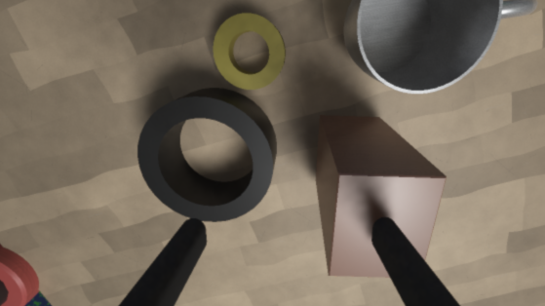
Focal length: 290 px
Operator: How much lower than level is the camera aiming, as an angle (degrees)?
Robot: about 69°
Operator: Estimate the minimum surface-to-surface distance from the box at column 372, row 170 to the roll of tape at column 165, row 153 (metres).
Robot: about 0.039 m
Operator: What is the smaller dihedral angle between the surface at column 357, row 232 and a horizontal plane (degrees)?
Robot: about 0°
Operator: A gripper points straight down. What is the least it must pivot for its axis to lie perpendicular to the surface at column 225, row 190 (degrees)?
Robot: about 90°
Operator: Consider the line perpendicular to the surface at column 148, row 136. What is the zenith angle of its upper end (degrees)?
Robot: about 0°
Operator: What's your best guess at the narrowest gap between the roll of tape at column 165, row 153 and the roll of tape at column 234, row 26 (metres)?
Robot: about 0.008 m
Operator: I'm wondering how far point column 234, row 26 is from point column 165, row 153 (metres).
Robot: about 0.117 m
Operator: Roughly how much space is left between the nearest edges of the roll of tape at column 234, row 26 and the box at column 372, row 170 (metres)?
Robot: about 0.051 m
